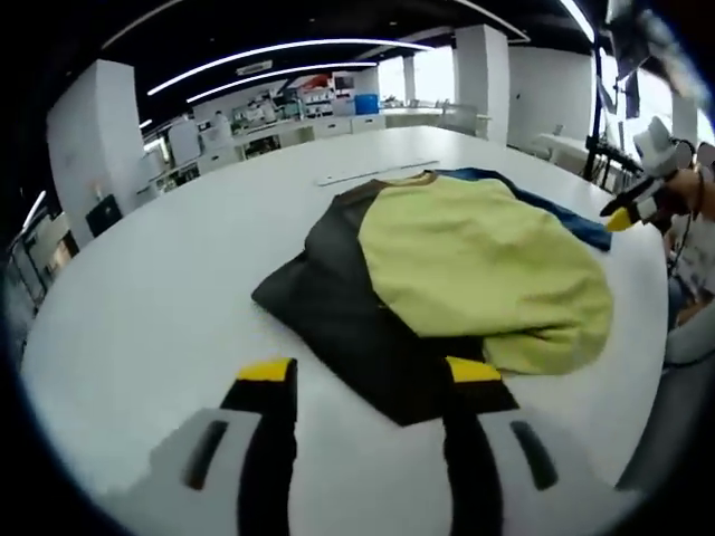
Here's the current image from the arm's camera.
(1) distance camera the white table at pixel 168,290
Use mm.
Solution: 229 mm.
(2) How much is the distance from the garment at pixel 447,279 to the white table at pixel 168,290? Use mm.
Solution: 339 mm.
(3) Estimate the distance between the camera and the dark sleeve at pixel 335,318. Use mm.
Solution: 181 mm.
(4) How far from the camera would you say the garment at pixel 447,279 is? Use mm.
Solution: 205 mm.
